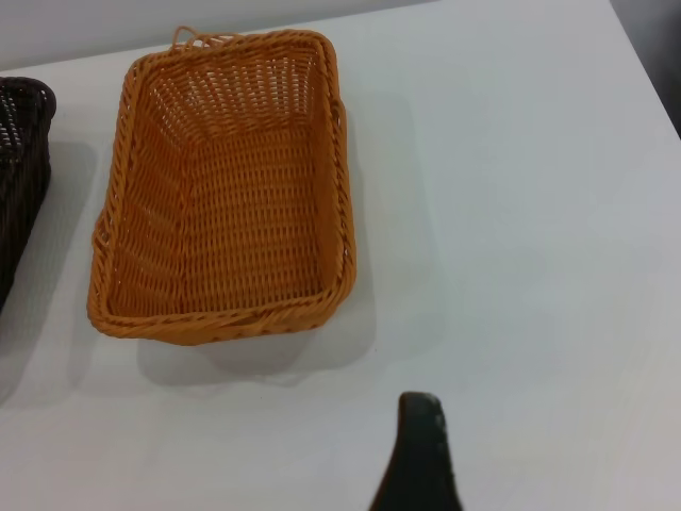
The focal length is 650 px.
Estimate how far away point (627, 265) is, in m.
0.52
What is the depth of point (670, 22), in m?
0.81
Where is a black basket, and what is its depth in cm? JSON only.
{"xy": [21, 160], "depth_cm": 57.5}
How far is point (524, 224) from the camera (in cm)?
54.9
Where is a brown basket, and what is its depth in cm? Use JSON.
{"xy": [225, 192], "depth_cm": 60.4}
